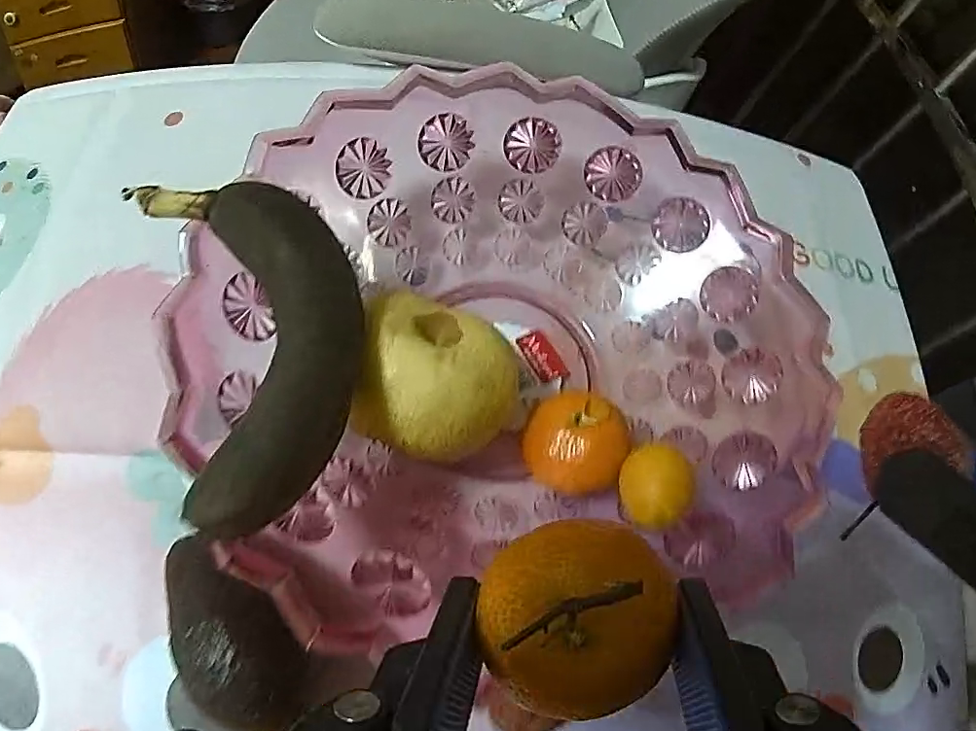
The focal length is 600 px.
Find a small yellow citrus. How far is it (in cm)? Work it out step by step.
Pixel: (655, 476)
Edge pixels: (656, 442), (656, 530)
Size in the image = 530 - 442 = 88 px
Actual size ~ 3.4 cm
Depth = focal length * actual size / size in the image = 600 * 3.4 / 88 = 23.2 cm
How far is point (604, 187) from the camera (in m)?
0.28
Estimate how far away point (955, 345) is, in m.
0.47
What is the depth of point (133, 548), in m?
0.21
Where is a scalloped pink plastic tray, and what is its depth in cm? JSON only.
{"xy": [520, 200], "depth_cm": 28.2}
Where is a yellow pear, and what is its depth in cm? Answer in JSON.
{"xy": [438, 380], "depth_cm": 20.0}
